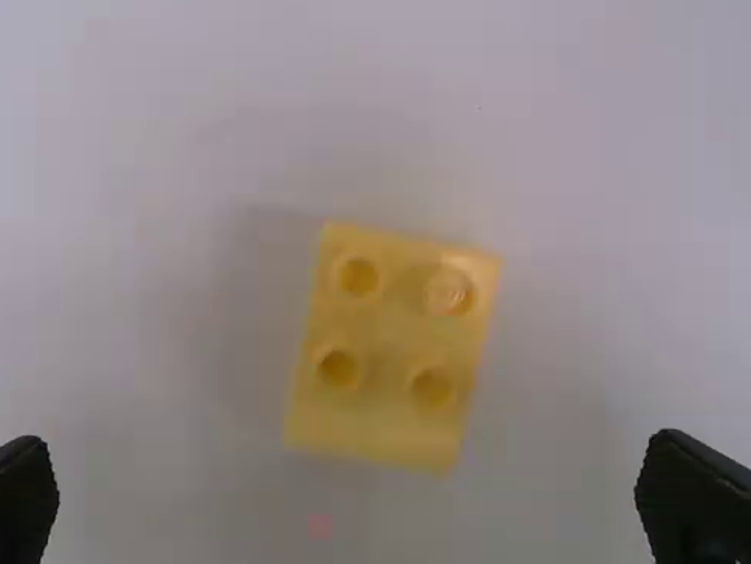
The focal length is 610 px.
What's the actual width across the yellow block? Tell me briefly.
It's about 3 centimeters across.
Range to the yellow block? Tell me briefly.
Roughly 10 centimeters from the viewpoint.
